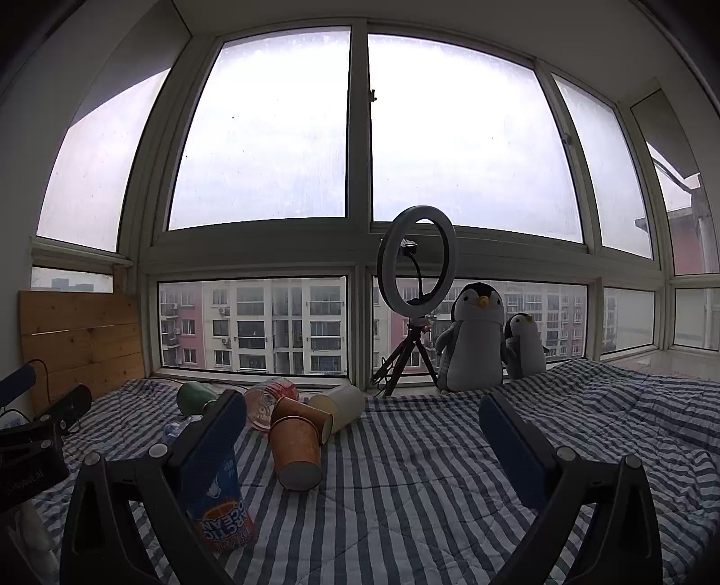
> Is it the case that the surface at (183, 236) is closer to the camera than the striped blanket at (426, 486)?
A) Yes
B) No
B
> Is it the case that the surface at (196, 430) is closer to the camera than the surface at (483, 263)?
A) Yes
B) No
A
> Is it the case that the surface at (300, 411) is closer to the camera than the surface at (406, 390)?
A) No
B) Yes
B
> Less than 140 centimetres between the lens and the surface at (457, 160)?
A) No
B) Yes
B
> depth from camera for the surface at (180, 241)
A) 70.2 centimetres
B) 98.5 centimetres
A
